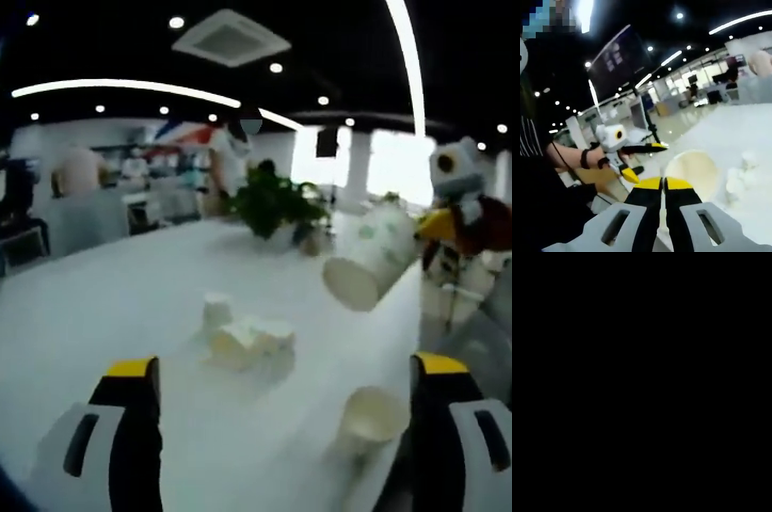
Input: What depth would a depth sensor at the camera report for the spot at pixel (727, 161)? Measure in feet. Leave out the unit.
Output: 1.2
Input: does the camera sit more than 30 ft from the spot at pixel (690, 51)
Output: no
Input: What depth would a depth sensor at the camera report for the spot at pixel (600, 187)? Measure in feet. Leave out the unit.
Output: 6.3
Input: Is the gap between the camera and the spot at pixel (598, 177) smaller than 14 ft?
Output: yes
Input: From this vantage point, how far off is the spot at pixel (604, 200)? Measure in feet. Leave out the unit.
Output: 1.0
